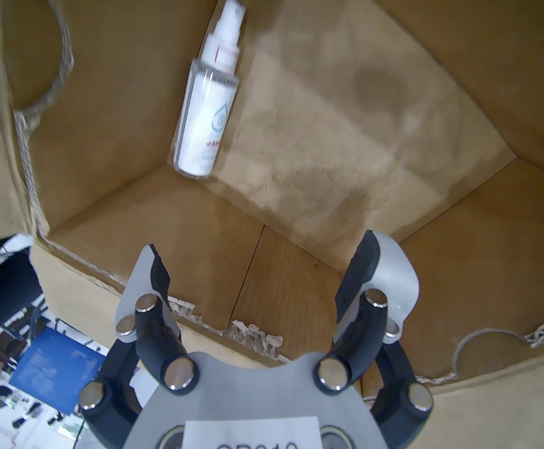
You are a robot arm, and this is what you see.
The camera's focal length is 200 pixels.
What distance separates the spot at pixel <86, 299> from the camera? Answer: Approximately 144 mm.
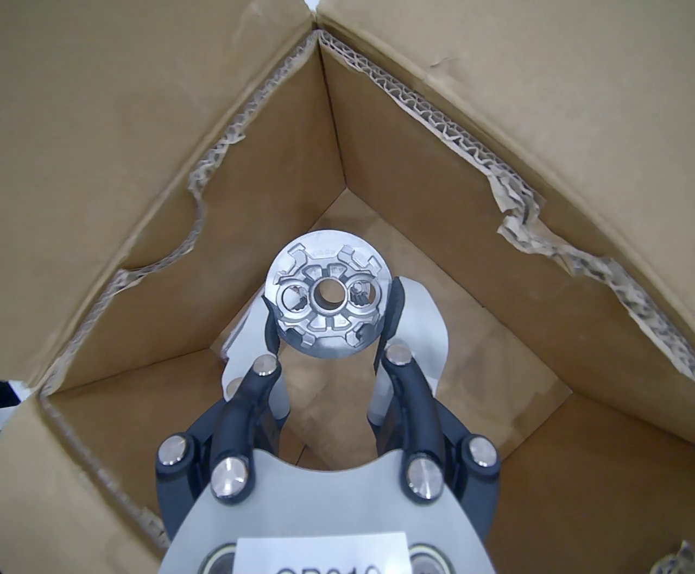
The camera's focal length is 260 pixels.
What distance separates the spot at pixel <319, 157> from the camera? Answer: Approximately 178 mm.
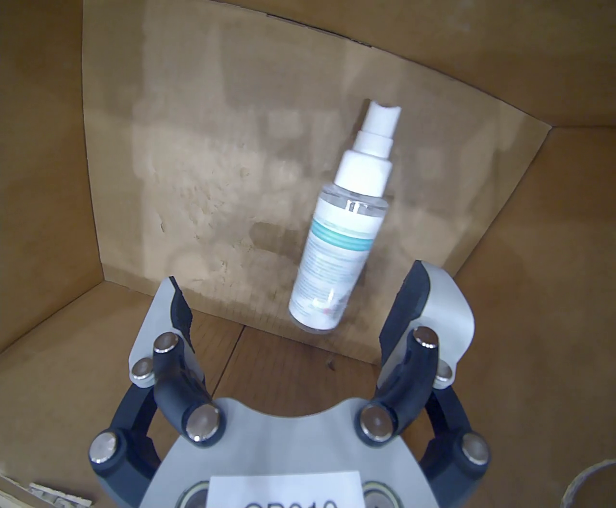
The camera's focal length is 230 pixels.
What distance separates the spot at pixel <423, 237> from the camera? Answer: Approximately 155 mm.
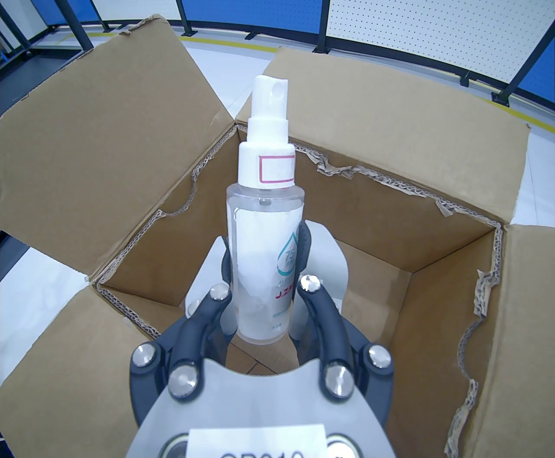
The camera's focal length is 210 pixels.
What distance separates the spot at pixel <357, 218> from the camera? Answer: Approximately 271 mm.
